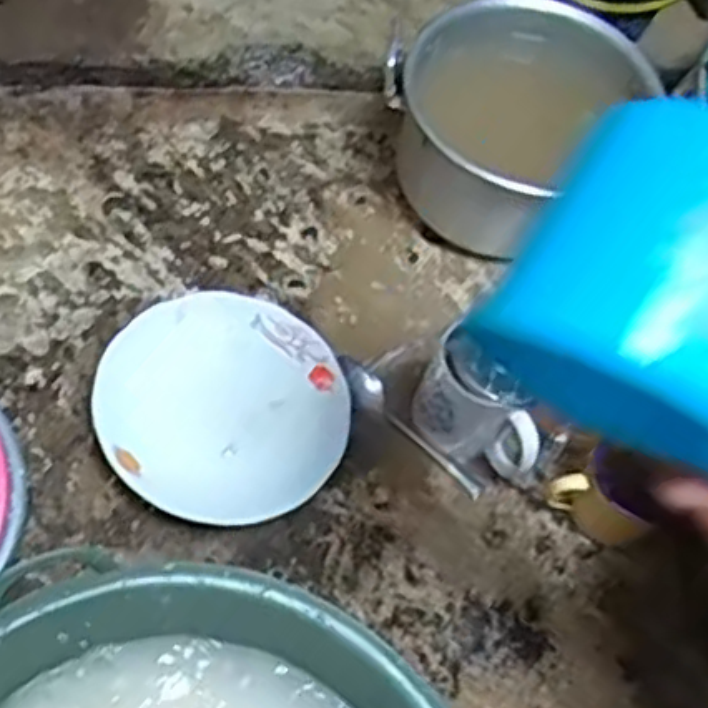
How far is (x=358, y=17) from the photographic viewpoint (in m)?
0.974

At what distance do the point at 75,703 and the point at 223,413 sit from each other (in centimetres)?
25.6

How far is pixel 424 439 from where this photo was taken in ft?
2.555

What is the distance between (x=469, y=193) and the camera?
796mm

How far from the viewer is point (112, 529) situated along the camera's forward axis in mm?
693

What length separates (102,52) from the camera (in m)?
0.897

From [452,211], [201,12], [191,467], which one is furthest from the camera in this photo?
[201,12]

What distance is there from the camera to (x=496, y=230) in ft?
2.699

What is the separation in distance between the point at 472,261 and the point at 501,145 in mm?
113

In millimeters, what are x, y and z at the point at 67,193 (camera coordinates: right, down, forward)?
(-259, -145, 840)

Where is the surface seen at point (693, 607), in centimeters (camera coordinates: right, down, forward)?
(24.9, 18.9, 73.9)

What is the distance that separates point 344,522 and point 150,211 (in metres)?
0.333

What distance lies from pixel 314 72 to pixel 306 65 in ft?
0.033

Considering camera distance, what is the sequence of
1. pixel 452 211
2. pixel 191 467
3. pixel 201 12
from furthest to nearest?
pixel 201 12 → pixel 452 211 → pixel 191 467

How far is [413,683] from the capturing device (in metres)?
0.556

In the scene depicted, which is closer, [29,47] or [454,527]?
[454,527]

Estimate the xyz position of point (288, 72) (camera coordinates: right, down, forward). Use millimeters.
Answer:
(-66, -271, 933)

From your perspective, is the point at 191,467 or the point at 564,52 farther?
the point at 564,52

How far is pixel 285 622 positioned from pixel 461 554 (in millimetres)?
213

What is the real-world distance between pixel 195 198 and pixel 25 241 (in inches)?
6.22

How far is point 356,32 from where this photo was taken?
0.953 metres

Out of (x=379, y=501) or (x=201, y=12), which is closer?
(x=379, y=501)

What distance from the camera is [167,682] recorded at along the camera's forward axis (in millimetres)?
571
